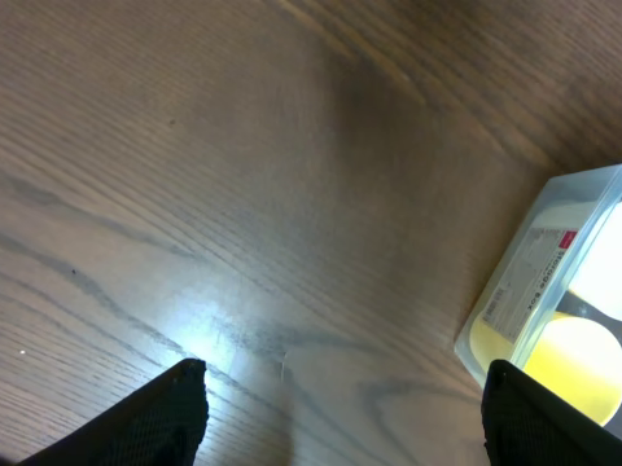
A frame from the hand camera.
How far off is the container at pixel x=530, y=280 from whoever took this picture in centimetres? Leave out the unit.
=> 25.8
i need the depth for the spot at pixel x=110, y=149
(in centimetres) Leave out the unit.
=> 30.3
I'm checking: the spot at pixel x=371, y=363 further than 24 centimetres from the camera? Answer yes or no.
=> Yes
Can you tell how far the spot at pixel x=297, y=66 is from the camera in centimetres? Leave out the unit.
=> 30.3
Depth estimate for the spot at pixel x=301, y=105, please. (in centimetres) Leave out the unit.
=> 30.5
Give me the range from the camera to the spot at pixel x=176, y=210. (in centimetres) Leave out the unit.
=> 30.9
